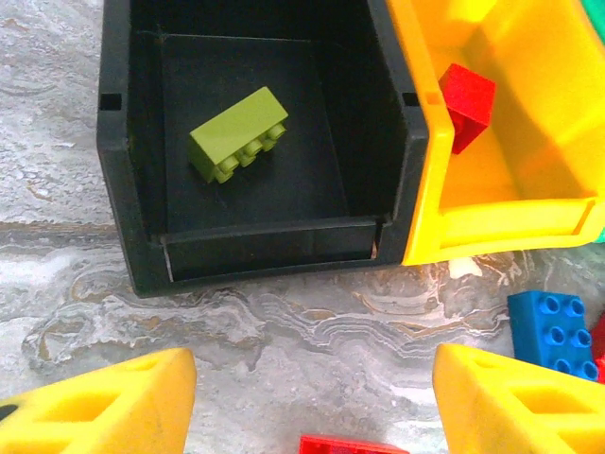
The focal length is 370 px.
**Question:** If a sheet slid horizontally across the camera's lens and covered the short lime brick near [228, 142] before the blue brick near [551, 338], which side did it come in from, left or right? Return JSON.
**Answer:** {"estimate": "left"}

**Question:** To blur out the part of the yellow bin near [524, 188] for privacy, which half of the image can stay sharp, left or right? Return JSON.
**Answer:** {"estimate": "left"}

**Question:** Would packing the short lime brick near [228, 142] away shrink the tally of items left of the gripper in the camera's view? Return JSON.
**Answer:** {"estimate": "yes"}

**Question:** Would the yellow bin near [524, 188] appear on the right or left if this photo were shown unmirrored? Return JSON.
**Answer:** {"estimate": "right"}

